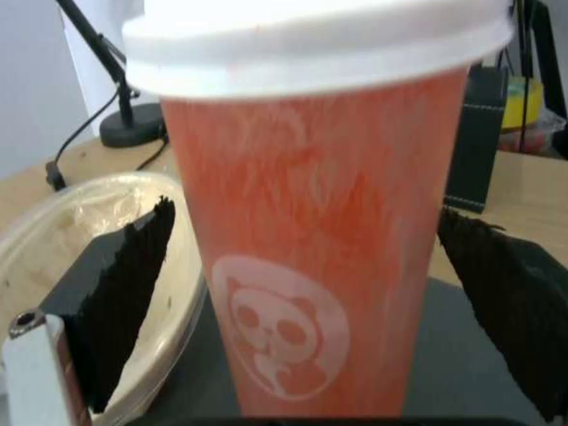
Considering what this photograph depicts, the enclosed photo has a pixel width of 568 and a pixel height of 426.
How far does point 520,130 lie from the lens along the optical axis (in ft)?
1.892

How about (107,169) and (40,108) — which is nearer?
(107,169)

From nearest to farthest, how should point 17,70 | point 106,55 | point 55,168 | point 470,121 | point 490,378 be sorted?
1. point 490,378
2. point 470,121
3. point 55,168
4. point 106,55
5. point 17,70

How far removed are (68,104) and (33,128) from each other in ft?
0.346

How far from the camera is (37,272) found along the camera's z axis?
0.214m

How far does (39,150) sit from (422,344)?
103.7 cm

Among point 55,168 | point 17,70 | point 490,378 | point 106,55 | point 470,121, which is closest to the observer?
point 490,378

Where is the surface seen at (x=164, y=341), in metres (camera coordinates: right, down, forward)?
(-0.058, 0.047, 0.150)

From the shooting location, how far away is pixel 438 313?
236 mm

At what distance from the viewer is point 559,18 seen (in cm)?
191.8

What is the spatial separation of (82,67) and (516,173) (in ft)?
3.430

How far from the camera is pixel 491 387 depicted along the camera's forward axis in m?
0.194

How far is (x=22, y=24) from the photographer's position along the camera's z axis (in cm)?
78.4

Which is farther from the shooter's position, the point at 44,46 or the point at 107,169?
the point at 44,46

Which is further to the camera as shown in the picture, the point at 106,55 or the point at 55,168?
the point at 106,55

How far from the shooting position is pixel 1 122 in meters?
0.781

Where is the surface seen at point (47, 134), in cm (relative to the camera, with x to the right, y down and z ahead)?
(-67.6, -16.8, 87.5)

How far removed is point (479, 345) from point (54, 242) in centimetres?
31.2

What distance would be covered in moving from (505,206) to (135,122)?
0.550 metres

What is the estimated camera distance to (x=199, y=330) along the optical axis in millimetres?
242

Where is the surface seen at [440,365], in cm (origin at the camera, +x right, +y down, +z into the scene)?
(10.3, 7.5, 20.7)

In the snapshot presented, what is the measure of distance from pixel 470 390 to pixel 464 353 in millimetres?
23

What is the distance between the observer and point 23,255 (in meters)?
0.212
